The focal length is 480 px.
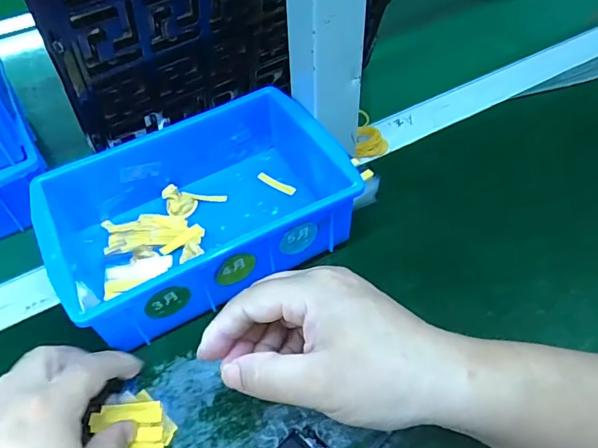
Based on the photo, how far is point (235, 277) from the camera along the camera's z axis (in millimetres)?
319

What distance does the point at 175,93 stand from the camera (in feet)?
1.288

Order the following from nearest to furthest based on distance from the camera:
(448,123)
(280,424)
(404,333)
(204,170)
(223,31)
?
1. (404,333)
2. (280,424)
3. (223,31)
4. (204,170)
5. (448,123)

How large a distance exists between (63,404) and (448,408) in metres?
0.173

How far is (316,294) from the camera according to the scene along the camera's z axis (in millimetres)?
215

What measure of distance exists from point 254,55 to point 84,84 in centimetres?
15.1

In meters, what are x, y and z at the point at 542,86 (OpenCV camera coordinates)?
(0.246, -0.138, 0.487)

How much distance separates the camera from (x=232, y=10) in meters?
0.360

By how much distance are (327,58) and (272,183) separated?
4.45 inches

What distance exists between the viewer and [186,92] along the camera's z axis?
1.308ft

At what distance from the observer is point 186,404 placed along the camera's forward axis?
0.294 metres

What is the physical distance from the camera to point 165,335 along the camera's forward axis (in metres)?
0.322

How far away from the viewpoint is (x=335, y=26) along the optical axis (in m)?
0.316

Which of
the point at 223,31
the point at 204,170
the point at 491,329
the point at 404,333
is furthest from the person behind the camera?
the point at 204,170

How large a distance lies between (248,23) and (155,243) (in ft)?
0.620

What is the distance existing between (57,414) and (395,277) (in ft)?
0.742

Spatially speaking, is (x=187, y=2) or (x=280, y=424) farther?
(x=187, y=2)

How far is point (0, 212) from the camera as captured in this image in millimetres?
373

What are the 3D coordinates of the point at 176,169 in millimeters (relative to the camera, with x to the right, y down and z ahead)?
(-100, -45, 395)

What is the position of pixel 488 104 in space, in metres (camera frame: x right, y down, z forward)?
(0.186, -0.118, 0.475)

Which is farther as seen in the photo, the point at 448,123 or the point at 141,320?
the point at 448,123

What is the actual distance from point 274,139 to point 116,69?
13.7 centimetres
